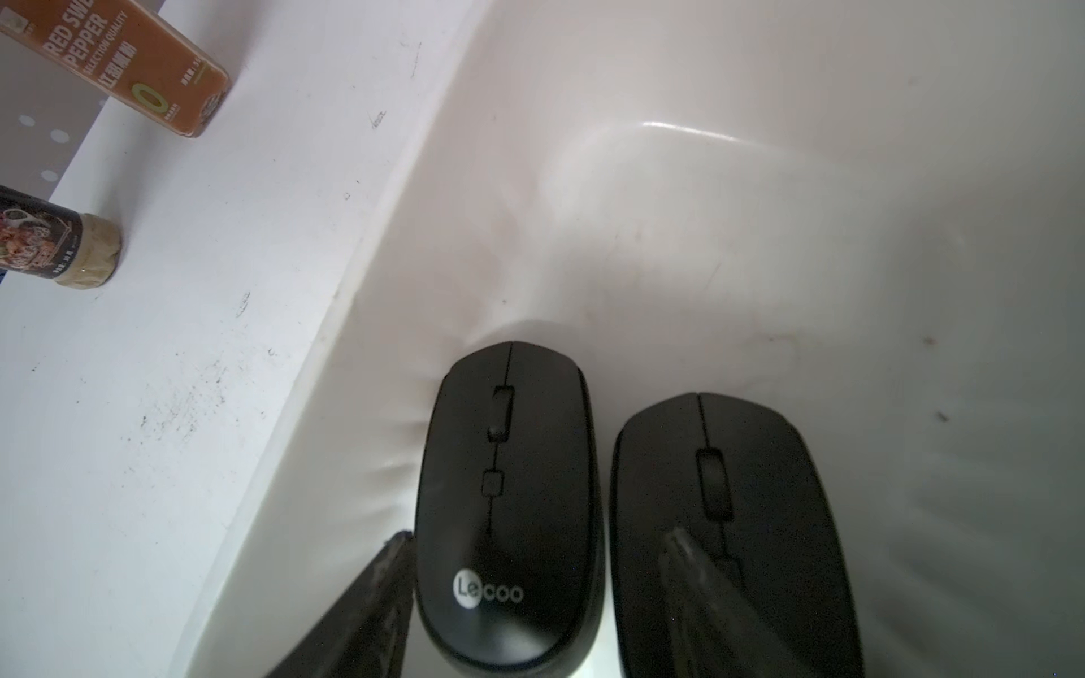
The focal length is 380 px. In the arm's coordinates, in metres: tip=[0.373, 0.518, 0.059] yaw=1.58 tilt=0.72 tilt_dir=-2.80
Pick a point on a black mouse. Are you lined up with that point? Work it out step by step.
Black mouse: at (508, 470)
Where the gripper would land if lowered straight down: (552, 538)
Error right in the picture: about -0.014 m
Error up in the picture: about 0.016 m
Picture right, in the arm's axes = (cos(yaw), sin(yaw)) = (cos(1.58), sin(1.58)) = (-0.009, 1.000)
Picture up, in the arm's axes = (-sin(yaw), cos(yaw)) = (-1.000, -0.009)
Move = error right * picture right + error up * picture up = -0.014 * (-0.009, 1.000) + 0.016 * (-1.000, -0.009) = (-0.016, -0.014) m
New position = tip + move = (0.373, 0.518) + (-0.016, -0.014) = (0.357, 0.504) m
Length of the move = sqrt((-0.016)^2 + (-0.014)^2) = 0.021 m
Lined up (within 0.02 m)? 0.021 >= 0.02, so no
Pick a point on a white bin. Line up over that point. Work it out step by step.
White bin: at (704, 204)
Where the gripper would land if lowered straight down: (552, 538)
Error right in the picture: about 0.050 m
Error up in the picture: about 0.101 m
Picture right, in the arm's axes = (cos(yaw), sin(yaw)) = (cos(1.58), sin(1.58)) = (-0.009, 1.000)
Picture up, in the arm's axes = (-sin(yaw), cos(yaw)) = (-1.000, -0.009)
Move = error right * picture right + error up * picture up = 0.050 * (-0.009, 1.000) + 0.101 * (-1.000, -0.009) = (-0.101, 0.049) m
New position = tip + move = (0.373, 0.518) + (-0.101, 0.049) = (0.272, 0.567) m
Length of the move = sqrt((-0.101)^2 + 0.049^2) = 0.112 m
Lined up before moving (within 0.02 m)? 0.112 >= 0.02, so no
